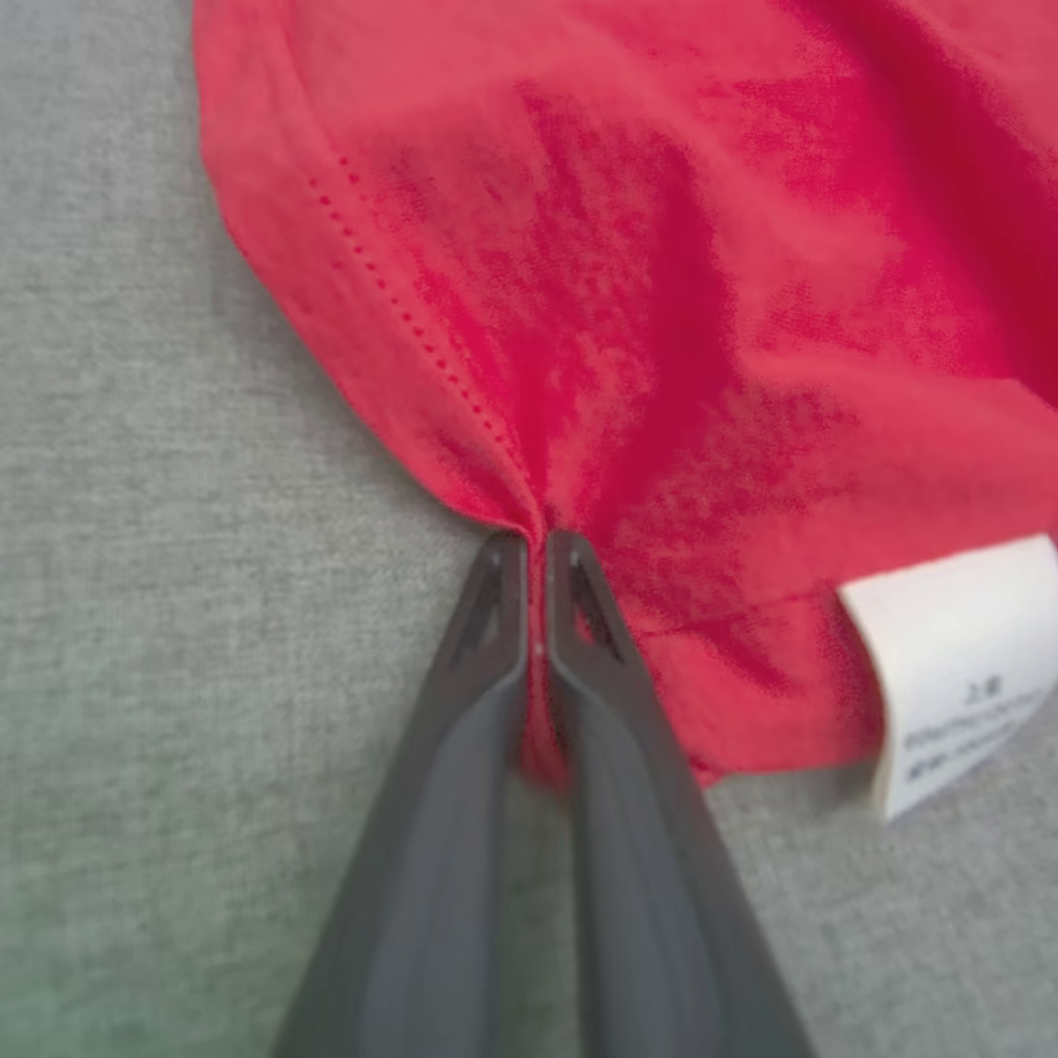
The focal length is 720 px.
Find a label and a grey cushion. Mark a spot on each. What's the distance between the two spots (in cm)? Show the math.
Label: pixel (969, 614), depth ≈ 8.2 cm
Grey cushion: pixel (41, 563), depth ≈ 8.3 cm
Gap in the image plane ≈ 10.8 cm
Depth gap = 8.3 - 8.2 = 0.1 cm
Distance = √(gap in the image plane² + depth gap²) = √(10.8² + 0.1²) = 10.8 cm
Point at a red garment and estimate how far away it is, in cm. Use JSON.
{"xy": [811, 296], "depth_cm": 10.2}
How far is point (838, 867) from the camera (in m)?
0.090
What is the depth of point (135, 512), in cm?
8.9
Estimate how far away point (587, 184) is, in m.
0.095
